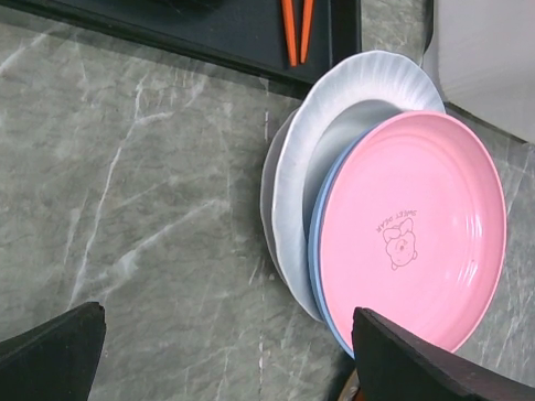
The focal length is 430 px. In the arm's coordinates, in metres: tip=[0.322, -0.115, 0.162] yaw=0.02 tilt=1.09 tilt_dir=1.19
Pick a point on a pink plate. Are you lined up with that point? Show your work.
Pink plate: pixel (414, 244)
Going straight down, the gripper lands at: (94, 304)
Offset right in the picture ≈ 0.235 m
Offset up in the picture ≈ 0.049 m
Picture right, in the arm's axes = (cos(yaw), sin(yaw)) = (cos(0.02), sin(0.02)) = (1.000, 0.020)
Picture up, in the arm's axes = (-sin(yaw), cos(yaw)) = (-0.020, 1.000)
Move = offset right × picture right + offset up × picture up = 0.235 × (1.000, 0.020) + 0.049 × (-0.020, 1.000) = (0.234, 0.054) m
Target = tip + move = (0.322, -0.115) + (0.234, 0.054) = (0.556, -0.061) m
Length of the move = √(0.234² + 0.054²) = 0.240 m
Lined up (within 0.02 m)? 0.240 ≥ 0.02, so no
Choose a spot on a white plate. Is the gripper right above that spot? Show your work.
White plate: pixel (374, 85)
Going straight down, the gripper lands at: (94, 304)
Offset right in the picture ≈ 0.165 m
Offset up in the picture ≈ 0.157 m
Picture right, in the arm's axes = (cos(yaw), sin(yaw)) = (cos(0.02), sin(0.02)) = (1.000, 0.020)
Picture up, in the arm's axes = (-sin(yaw), cos(yaw)) = (-0.020, 1.000)
Move = offset right × picture right + offset up × picture up = 0.165 × (1.000, 0.020) + 0.157 × (-0.020, 1.000) = (0.162, 0.160) m
Target = tip + move = (0.322, -0.115) + (0.162, 0.160) = (0.484, 0.045) m
Length of the move = √(0.162² + 0.160²) = 0.228 m
Lined up (within 0.02 m)? 0.228 ≥ 0.02, so no
